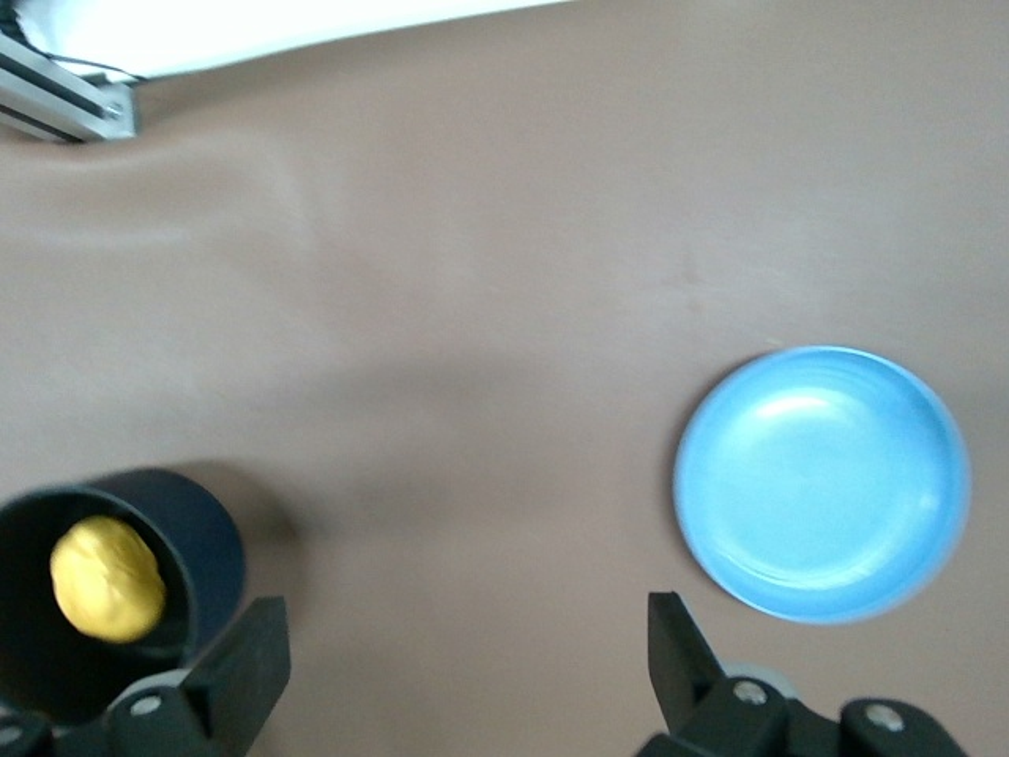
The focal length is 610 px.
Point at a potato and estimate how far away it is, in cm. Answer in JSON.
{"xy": [107, 581], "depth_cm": 43.7}
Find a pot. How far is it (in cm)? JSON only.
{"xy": [205, 551], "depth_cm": 42.7}
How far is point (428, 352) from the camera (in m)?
0.462
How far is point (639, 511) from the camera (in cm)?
45.9
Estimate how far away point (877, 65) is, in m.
0.427
